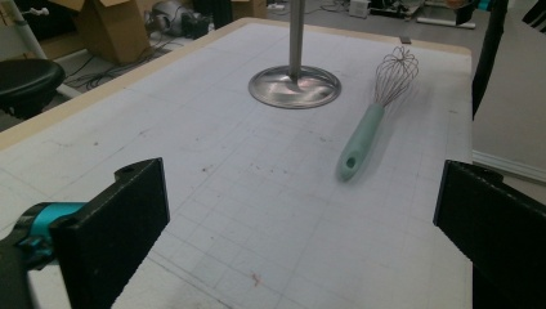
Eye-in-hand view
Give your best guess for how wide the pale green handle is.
around 0.9 in
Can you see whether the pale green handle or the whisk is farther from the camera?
the whisk
